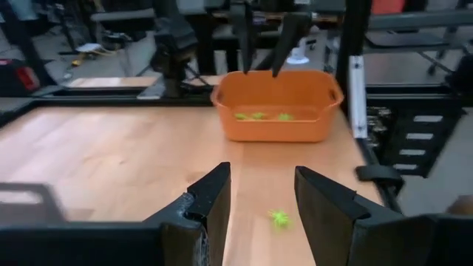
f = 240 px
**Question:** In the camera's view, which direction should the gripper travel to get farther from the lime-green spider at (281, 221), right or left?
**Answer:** left

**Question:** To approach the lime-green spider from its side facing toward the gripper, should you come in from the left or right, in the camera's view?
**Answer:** left

